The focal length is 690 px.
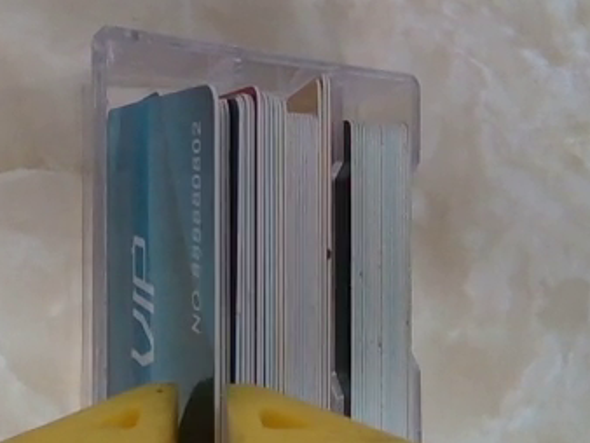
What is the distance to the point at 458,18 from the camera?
0.265 metres

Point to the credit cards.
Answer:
[308, 238]

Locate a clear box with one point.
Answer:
[245,58]

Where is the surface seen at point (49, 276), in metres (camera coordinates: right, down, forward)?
(-0.064, 0.015, 0.176)

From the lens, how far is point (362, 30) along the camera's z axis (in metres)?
0.236

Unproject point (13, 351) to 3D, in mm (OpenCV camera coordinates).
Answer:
(-72, 34, 171)

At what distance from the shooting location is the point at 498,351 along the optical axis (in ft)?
0.942

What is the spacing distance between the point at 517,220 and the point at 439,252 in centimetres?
4.6

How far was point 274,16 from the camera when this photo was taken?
21.4cm

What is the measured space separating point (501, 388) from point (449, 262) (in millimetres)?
59

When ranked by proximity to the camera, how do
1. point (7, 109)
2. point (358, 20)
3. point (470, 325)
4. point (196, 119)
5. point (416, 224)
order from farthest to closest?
point (470, 325) → point (416, 224) → point (358, 20) → point (7, 109) → point (196, 119)

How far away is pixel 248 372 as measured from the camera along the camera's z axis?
0.103m

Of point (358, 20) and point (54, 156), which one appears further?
point (358, 20)

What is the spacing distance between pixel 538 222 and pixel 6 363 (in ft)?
0.717

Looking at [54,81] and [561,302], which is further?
[561,302]

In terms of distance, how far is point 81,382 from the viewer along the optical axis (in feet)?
0.600

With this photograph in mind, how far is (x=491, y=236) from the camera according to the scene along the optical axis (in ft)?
0.924

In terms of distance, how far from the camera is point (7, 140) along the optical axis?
6.56 inches

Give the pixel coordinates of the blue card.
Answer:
(161, 238)

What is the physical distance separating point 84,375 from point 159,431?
0.116 metres
